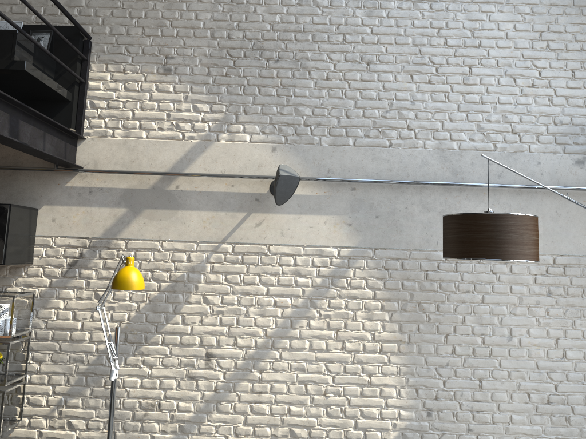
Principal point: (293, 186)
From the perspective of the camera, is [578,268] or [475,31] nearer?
[578,268]

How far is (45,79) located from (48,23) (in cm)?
37

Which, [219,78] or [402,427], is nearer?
[402,427]

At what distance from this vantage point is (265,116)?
13.1 ft

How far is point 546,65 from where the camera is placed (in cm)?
405

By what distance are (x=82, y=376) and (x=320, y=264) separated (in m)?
1.95

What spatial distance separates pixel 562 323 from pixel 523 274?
45 cm

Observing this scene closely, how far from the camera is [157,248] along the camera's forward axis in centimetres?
386

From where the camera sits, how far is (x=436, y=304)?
12.5 ft

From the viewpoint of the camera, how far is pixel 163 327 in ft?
12.4

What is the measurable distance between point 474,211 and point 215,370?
7.53ft

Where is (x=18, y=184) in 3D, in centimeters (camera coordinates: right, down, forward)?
(-213, -1, 392)

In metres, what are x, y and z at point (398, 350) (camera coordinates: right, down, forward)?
(0.78, 1.22, 3.77)

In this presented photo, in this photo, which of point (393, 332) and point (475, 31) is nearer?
point (393, 332)

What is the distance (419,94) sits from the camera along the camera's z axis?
158 inches

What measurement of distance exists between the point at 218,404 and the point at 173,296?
855mm

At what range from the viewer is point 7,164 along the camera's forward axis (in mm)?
3943

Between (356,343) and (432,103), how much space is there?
1.95 meters

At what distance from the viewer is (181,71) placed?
4040mm

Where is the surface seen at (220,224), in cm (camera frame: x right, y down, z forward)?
(-55, 29, 388)

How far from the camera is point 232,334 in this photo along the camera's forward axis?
3774 mm
